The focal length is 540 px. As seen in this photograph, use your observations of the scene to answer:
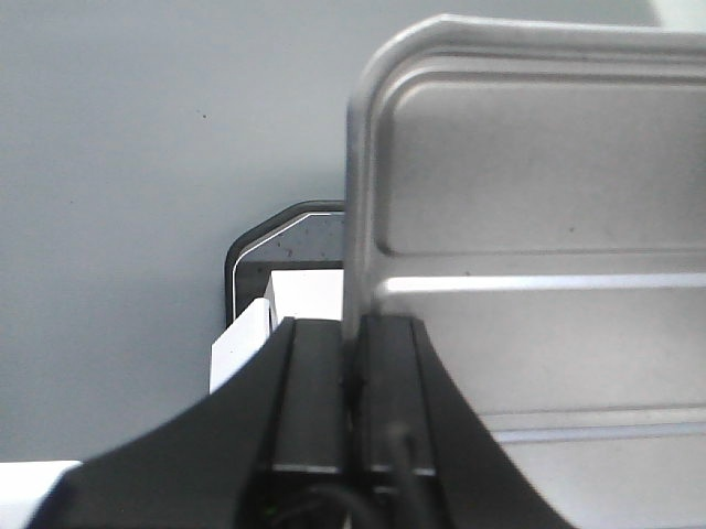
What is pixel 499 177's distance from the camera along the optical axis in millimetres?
109

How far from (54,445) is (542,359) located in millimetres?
1115

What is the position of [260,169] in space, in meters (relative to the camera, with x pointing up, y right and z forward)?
(0.124, -0.139, 0.953)

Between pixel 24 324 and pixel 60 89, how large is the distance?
53.6 cm

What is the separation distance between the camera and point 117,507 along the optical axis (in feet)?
0.200

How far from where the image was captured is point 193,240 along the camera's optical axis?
94.9 centimetres

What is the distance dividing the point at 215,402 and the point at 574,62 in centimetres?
9.2

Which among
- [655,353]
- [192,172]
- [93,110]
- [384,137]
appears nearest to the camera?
[384,137]

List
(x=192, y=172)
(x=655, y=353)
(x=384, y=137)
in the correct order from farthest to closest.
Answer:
(x=192, y=172), (x=655, y=353), (x=384, y=137)

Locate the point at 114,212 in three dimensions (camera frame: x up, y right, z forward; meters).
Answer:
(0.048, -0.383, 0.930)

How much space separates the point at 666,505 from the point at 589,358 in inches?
3.15

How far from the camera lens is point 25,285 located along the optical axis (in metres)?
0.970

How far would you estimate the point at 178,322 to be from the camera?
3.282 feet

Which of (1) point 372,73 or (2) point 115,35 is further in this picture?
(2) point 115,35

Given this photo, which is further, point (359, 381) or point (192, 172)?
point (192, 172)

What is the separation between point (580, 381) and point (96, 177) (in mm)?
1167

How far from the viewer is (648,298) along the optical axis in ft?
0.406

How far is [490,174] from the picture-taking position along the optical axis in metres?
0.108

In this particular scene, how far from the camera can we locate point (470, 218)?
111mm

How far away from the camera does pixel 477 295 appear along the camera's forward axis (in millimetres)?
117

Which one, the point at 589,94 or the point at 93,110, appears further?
the point at 93,110

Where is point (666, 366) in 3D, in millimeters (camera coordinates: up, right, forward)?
(-31, 79, 134)

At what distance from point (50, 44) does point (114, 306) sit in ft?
2.151
